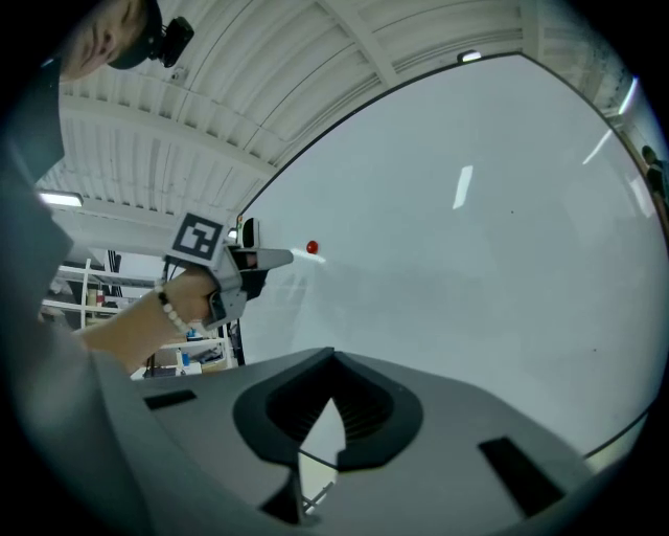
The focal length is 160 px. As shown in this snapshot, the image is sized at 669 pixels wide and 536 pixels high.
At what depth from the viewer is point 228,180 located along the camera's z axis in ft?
5.350

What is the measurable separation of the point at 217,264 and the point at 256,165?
183.1 cm

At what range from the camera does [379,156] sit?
0.271m

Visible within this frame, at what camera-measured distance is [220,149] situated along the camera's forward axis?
1137 mm

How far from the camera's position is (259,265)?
8.96 inches

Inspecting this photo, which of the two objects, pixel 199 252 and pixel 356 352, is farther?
pixel 356 352

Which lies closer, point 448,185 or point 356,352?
point 448,185

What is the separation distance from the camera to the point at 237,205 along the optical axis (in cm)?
212.0

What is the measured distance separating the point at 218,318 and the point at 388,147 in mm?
419

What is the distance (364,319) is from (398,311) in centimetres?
6.0

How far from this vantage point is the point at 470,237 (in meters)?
0.176

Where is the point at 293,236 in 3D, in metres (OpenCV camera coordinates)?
(-0.103, -0.076, 0.388)

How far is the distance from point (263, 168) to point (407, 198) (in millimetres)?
1880

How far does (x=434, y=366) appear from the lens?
7.15 inches

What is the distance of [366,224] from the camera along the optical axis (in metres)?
0.273

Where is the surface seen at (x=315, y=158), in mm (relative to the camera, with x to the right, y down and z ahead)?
(-53, -296, 385)

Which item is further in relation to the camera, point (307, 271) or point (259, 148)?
point (259, 148)

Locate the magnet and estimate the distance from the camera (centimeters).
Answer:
[312, 247], 33.6 centimeters
